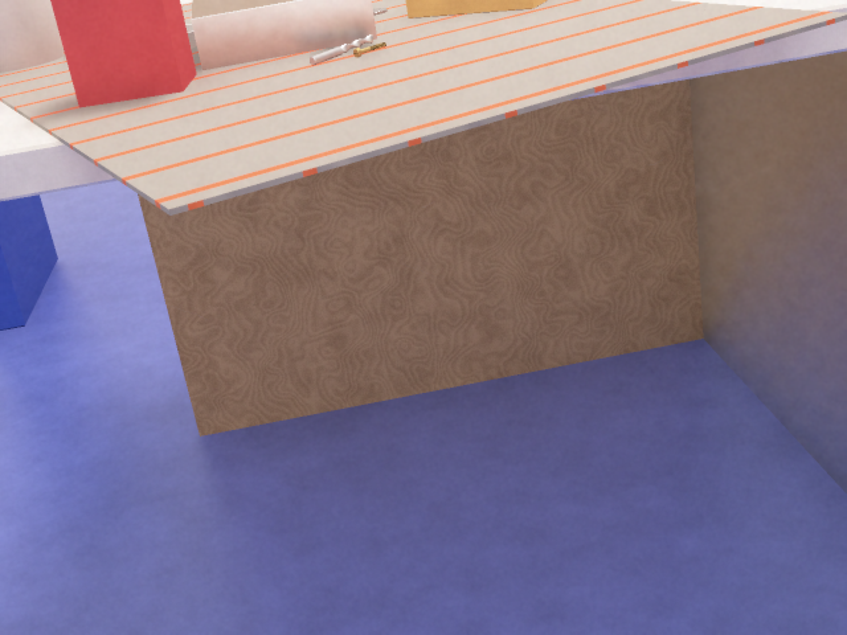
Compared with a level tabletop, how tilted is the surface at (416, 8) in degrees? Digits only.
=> 90
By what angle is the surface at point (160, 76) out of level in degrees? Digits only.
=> 90
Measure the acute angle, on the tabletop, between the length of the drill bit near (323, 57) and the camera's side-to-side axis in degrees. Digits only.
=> 55
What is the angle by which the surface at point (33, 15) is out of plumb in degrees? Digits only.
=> 3
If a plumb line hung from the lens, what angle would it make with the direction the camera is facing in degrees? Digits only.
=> 67
